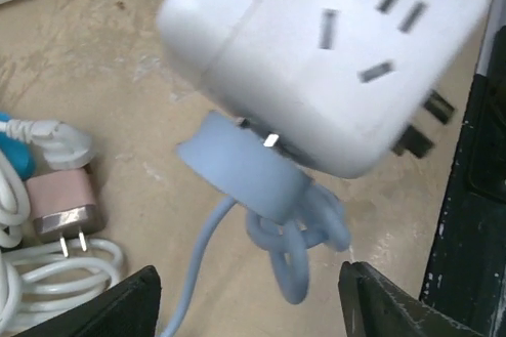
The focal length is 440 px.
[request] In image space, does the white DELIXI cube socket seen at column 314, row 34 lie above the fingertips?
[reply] Yes
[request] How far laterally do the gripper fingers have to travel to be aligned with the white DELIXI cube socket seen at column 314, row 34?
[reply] Right by 15 mm
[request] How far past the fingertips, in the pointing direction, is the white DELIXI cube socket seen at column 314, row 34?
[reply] About 8 mm
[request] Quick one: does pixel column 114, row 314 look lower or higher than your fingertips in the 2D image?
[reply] Lower
